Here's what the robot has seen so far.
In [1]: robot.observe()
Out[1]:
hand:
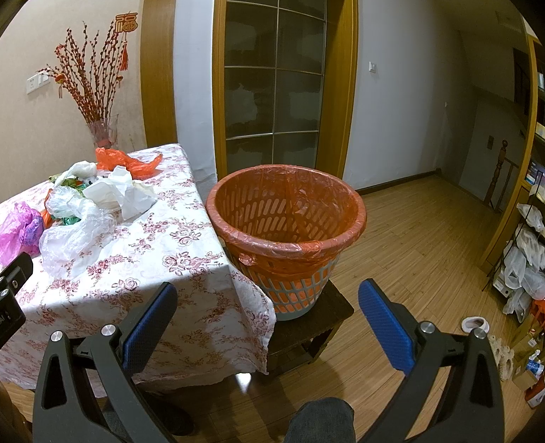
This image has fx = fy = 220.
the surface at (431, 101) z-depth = 1849 millimeters
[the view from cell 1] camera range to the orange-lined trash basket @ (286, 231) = 547 millimeters
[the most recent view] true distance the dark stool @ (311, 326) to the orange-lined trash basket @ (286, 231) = 242 millimeters
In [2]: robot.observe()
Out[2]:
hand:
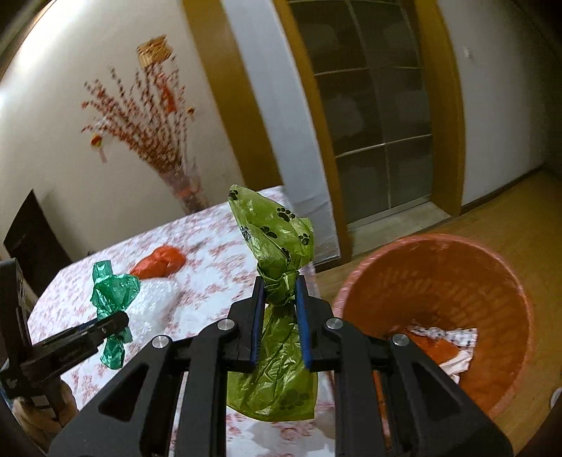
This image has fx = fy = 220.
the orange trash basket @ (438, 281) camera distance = 277 millimeters
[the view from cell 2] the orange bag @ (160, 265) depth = 346 millimeters
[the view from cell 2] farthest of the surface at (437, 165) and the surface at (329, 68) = The surface at (437, 165)
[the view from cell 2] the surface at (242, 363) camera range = 64 millimeters
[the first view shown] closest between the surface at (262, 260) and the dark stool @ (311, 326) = The surface at (262, 260)
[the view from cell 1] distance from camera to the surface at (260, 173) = 471 millimeters
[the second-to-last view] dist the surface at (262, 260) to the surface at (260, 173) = 247 millimeters
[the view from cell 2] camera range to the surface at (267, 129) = 827 millimeters
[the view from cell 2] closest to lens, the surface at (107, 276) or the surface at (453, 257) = The surface at (107, 276)
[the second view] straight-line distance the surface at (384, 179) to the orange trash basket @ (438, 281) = 1209 millimeters
